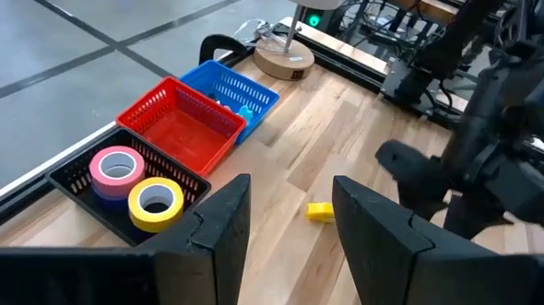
> How much more forward travel do the fingers need to be level with the pink tape roll seen at (x=117, y=166)?
Roughly 245 millimeters ahead of the tips.
> Fingertips to the red basket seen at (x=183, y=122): how far?
roughly 415 millimeters
> Which side of the fingers is the yellow tape roll seen at (x=158, y=190) on, and how far over?
I'd say 140 millimeters left.
> Q: lateral offset of the pink tape roll seen at (x=117, y=166) from the end effector's fingertips.
198 millimeters left, more or less.
> In this picture, how far from the camera is the yellow tape roll seen at (x=158, y=190)?
Estimated at 358 millimeters.
